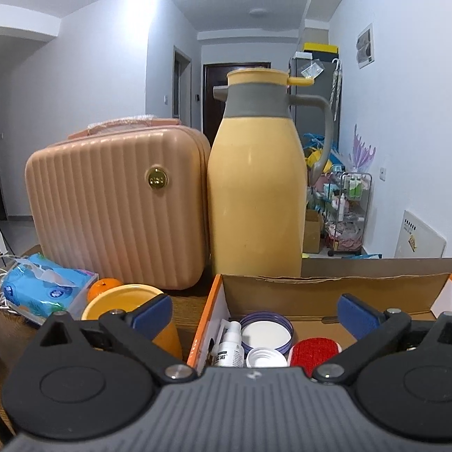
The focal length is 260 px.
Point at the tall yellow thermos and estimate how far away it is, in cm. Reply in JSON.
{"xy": [257, 195], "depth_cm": 31.1}
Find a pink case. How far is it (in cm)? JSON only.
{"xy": [118, 209], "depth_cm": 31.1}
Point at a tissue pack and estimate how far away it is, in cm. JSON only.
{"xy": [45, 285], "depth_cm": 25.5}
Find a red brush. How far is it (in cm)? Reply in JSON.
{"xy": [314, 352], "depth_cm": 23.6}
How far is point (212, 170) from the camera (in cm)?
31.8
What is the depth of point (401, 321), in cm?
8.4
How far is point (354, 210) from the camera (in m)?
1.934
